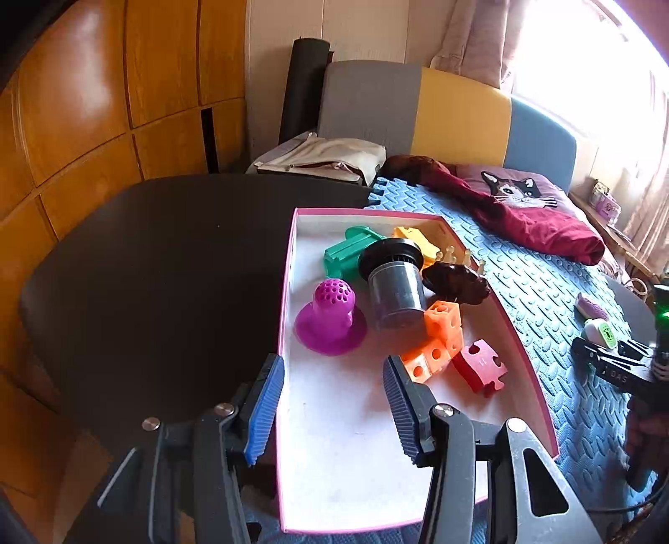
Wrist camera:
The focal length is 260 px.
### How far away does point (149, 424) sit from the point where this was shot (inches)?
Approximately 2.4 in.

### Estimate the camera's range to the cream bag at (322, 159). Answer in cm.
It's about 57.0 cm away.

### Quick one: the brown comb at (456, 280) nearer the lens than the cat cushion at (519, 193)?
Yes.

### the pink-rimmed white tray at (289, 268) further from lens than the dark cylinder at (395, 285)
Yes.

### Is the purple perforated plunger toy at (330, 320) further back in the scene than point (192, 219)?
No.

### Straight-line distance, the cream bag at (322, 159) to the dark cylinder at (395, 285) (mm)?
I'd say 504 mm.

